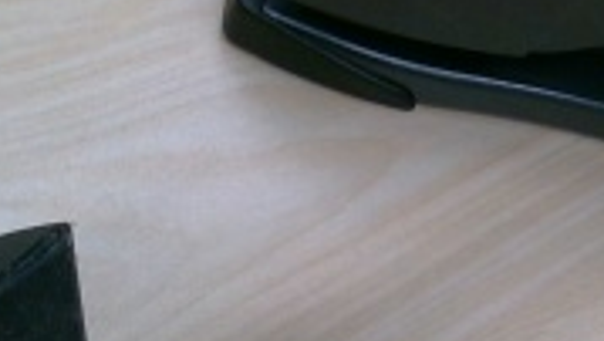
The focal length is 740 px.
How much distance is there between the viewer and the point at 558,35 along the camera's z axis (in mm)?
168

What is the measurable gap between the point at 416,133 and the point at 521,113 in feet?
0.10

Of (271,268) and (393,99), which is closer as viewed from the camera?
(271,268)

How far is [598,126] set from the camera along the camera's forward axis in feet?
0.64

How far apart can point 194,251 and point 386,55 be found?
0.07m

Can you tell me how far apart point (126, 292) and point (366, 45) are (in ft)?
0.26

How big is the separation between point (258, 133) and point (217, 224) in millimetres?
26

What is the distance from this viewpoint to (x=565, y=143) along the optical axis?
0.20 metres

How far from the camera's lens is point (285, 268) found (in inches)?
6.69

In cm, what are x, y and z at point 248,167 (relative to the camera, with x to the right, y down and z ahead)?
(-1.2, 0.0, 17.9)

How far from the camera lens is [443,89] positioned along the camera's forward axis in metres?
0.19

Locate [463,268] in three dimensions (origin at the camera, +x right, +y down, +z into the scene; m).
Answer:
(0.041, 0.024, 0.178)

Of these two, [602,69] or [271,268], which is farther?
[602,69]

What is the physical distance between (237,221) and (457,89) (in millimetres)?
65

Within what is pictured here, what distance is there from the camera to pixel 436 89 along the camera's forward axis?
0.616ft

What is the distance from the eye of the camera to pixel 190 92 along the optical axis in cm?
18.4

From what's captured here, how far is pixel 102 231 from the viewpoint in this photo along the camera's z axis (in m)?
0.17

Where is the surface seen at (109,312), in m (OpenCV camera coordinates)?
(-0.040, 0.030, 0.159)

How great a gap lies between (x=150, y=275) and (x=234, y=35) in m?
0.07

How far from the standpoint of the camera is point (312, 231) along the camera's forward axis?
17.5cm
